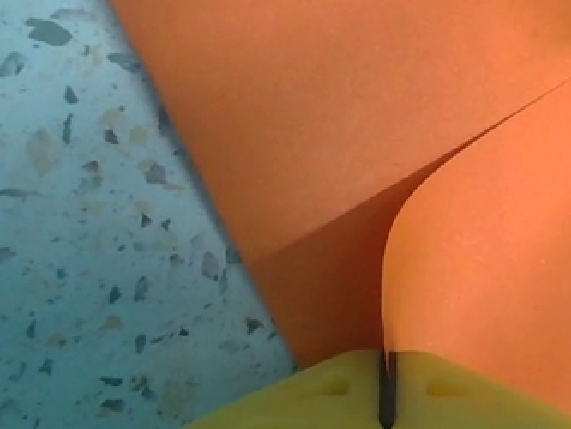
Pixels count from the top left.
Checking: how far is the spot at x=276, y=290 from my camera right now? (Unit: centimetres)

9

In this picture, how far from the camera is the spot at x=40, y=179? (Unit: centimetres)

9

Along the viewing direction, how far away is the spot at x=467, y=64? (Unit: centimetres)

9

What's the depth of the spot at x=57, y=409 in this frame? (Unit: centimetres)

9

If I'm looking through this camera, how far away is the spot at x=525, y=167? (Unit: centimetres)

9

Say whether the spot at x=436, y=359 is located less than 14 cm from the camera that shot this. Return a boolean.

True

